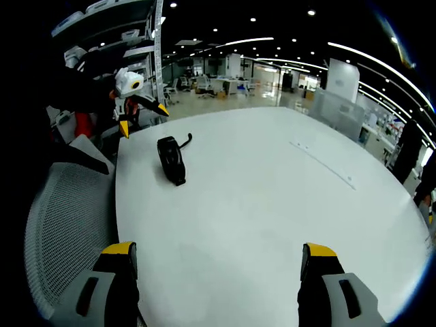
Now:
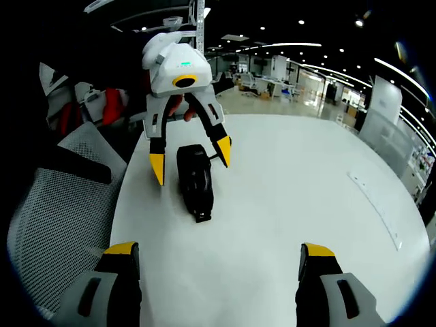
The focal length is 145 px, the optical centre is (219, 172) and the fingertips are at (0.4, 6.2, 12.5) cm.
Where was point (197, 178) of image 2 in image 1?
[172, 154]
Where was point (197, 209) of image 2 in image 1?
[176, 177]
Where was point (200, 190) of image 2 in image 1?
[175, 162]
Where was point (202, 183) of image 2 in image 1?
[176, 157]
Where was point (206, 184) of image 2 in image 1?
[178, 158]
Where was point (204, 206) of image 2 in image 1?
[180, 174]
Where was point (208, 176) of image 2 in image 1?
[180, 153]
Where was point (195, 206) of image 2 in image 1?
[174, 175]
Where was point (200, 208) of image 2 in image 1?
[177, 176]
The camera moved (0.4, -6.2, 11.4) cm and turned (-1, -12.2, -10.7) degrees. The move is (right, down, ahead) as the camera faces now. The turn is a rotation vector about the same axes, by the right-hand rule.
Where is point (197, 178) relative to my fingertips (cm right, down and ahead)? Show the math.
Same point in image 1: (172, 154)
Lens distortion: small
Without the rotation = (172, 154) rotated by (1, 12.2, 10.7) degrees = (208, 147)
Disparity in y = 147 - 178 = -31 px
Pixels from centre = 147 - 172 = -25 px
Depth = (focal length × move down - pixels from centre × move ahead) / disparity = (145 × (-6.2) - (-25) × 11.4) / (-31) = (-899 - (-285)) / (-31) = -614 / (-31) = 19.8 cm
Right of the camera ≈ -3.1 cm
Down from the camera ≈ 0.7 cm
Offset = (right, down, depth) - fingertips = (-3.1, 0.7, 19.8) - (0.4, 6.2, 12.5) = (-3.5, -5.5, 7.3) cm
Between the fingers? no
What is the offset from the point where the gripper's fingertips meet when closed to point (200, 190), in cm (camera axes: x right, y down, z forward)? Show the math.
Same point in image 1: (175, 162)
Lens distortion: small
Without the rotation = (175, 162) rotated by (1, 12.2, 10.7) degrees = (210, 155)
Disparity in y = 155 - 190 = -35 px
Pixels from centre = 155 - 172 = -17 px
Depth = (focal length × move down - pixels from centre × move ahead) / disparity = (145 × (-6.2) - (-17) × 11.4) / (-35) = (-899 - (-193.8)) / (-35) = -705.2 / (-35) = 20.1 cm
Right of the camera = (x - centre x) × depth / focal length = (200 - 219) × 20.1 / 145 = -2.6 cm
Down from the camera = (y - centre y) × depth / focal length = (190 - 172) × 20.1 / 145 = 2.5 cm
Offset = (right, down, depth) - fingertips = (-2.6, 2.5, 20.1) - (0.4, 6.2, 12.5) = (-3.0, -3.7, 7.6) cm
Between the fingers? no
